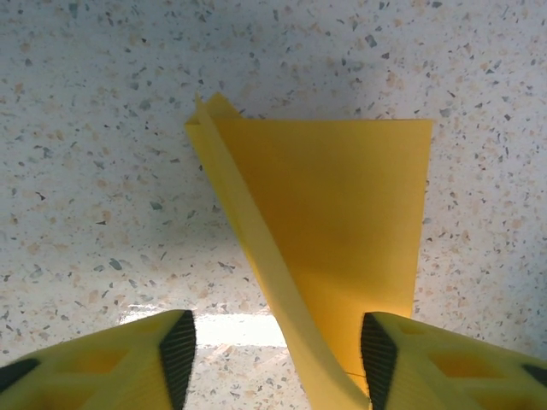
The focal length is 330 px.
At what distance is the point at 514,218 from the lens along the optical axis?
141mm

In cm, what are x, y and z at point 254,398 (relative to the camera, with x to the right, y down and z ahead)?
(-0.8, 8.1, 13.8)

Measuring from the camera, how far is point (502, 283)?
0.477 feet

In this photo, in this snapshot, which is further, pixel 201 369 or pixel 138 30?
pixel 201 369

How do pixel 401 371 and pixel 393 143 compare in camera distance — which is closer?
pixel 401 371

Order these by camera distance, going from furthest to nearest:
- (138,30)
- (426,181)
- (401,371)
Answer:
1. (426,181)
2. (138,30)
3. (401,371)

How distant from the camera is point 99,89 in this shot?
0.111 meters

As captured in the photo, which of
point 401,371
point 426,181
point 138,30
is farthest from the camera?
point 426,181

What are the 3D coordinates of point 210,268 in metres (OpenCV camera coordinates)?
(-0.024, 0.024, 0.126)

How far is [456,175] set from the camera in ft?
0.439

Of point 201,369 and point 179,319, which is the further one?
point 201,369

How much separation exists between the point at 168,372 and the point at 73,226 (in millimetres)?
71

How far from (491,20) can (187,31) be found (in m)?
0.113

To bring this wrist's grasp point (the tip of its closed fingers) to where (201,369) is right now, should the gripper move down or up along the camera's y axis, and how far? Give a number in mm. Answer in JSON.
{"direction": "down", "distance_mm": 32}

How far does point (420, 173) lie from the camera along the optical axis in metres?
0.131

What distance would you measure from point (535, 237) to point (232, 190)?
5.24 inches

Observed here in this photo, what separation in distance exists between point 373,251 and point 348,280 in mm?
15

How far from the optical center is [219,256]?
0.414 ft

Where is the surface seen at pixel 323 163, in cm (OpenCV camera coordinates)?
(1.9, -1.5, 12.4)

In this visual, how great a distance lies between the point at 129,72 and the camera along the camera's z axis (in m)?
0.111

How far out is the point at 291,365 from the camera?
0.138 metres

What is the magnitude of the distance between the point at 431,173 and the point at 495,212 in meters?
0.035

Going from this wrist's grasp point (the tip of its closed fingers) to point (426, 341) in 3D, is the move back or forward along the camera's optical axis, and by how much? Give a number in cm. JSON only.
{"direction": "back", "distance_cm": 2.2}

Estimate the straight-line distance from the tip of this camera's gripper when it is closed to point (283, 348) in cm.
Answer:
5.0

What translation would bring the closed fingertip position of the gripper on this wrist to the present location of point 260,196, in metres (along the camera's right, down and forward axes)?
(-0.006, -0.037, 0.030)

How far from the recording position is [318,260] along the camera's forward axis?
0.129 m

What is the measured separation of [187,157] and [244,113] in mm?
26
